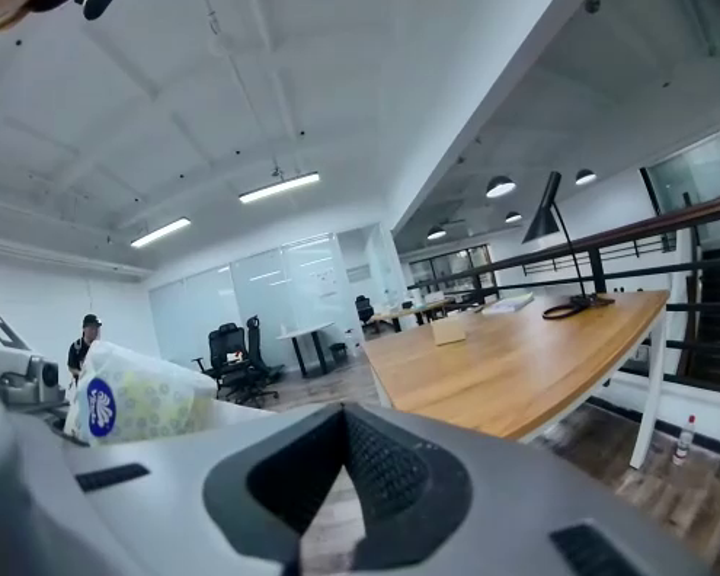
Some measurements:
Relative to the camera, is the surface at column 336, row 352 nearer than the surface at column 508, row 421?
no
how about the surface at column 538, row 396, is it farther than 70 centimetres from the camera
no
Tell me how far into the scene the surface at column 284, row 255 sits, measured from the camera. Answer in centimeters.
400 centimetres
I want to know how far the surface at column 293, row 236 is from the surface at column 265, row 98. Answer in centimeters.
235 centimetres
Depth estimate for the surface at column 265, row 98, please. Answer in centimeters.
219 centimetres
